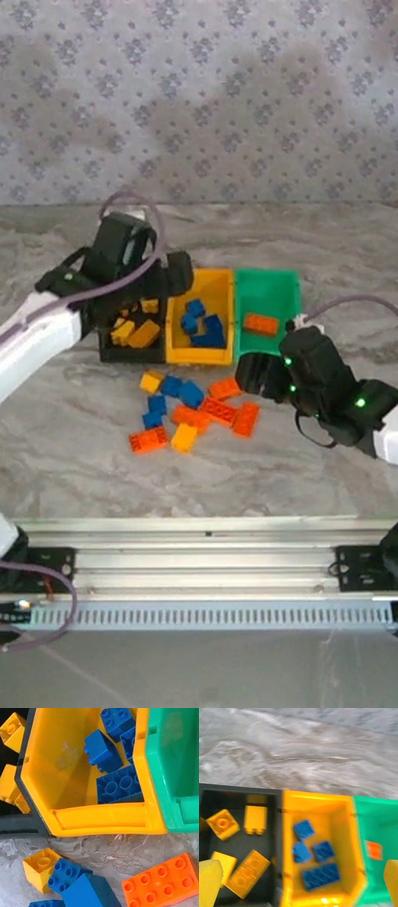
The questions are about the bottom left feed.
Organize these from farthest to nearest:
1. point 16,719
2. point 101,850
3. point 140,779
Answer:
point 16,719
point 101,850
point 140,779

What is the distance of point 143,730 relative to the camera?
0.201 m

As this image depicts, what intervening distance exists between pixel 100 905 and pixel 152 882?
46 mm

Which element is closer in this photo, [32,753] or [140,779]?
[140,779]

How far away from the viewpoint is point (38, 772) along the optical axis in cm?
26.8

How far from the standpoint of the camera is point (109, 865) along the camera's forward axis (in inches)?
10.82

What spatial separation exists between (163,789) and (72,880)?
0.130 meters

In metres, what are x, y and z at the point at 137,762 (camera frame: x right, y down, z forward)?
(0.027, -0.031, 0.199)

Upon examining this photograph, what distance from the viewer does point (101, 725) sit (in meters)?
0.341

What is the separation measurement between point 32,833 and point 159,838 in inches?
5.18

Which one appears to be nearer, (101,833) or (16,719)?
(101,833)

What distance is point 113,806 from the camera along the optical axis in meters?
0.237

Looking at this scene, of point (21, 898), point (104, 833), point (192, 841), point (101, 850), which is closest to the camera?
point (192, 841)

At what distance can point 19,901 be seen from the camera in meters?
0.329

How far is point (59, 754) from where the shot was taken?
290 mm

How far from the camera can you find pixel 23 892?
13.03 inches

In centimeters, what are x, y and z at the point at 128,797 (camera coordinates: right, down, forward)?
(2.6, -0.8, 25.4)

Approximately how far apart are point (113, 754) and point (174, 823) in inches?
4.38

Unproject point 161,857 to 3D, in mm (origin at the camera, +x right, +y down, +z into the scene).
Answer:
(55, 44, 245)

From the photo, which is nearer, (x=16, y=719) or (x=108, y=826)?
(x=108, y=826)

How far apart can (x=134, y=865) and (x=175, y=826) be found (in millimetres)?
69

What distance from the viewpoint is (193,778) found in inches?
9.59

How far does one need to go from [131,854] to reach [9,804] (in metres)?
0.194
